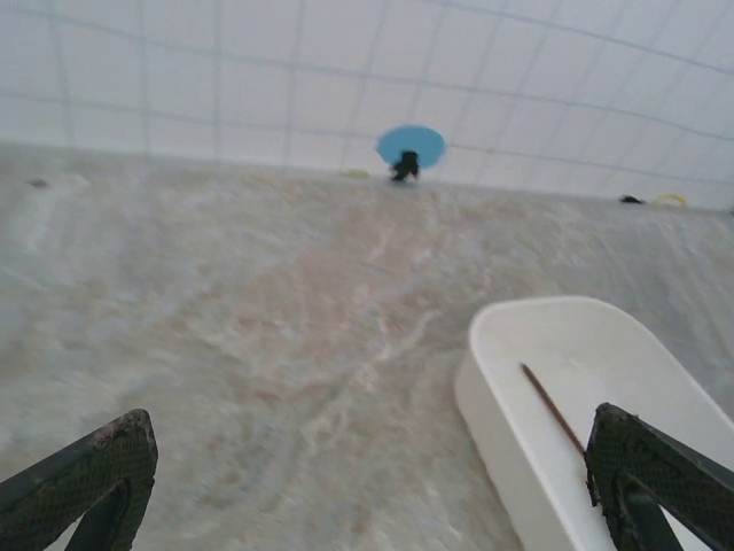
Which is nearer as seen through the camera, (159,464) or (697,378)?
(159,464)

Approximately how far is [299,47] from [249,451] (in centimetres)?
38.8

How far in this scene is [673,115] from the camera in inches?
23.94

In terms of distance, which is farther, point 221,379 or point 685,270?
point 685,270

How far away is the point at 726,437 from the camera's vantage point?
0.968 feet

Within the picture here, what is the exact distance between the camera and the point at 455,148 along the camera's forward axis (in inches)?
22.87

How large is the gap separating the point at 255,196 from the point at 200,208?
5.8cm

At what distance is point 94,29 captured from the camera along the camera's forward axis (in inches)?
16.17

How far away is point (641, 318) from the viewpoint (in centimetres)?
46.7

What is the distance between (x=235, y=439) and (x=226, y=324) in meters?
0.093

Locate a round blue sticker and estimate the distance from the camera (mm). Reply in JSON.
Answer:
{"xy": [412, 147], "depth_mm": 567}

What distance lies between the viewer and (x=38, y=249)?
13.97 inches

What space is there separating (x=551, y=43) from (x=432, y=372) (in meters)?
0.405

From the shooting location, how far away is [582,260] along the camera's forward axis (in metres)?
0.521

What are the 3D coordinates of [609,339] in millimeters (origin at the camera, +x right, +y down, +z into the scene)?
(199, 50, 365)

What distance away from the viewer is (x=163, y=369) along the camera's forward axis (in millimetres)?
306

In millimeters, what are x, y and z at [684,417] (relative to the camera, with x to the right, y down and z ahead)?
(229, 100, 319)

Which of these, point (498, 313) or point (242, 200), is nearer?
point (498, 313)
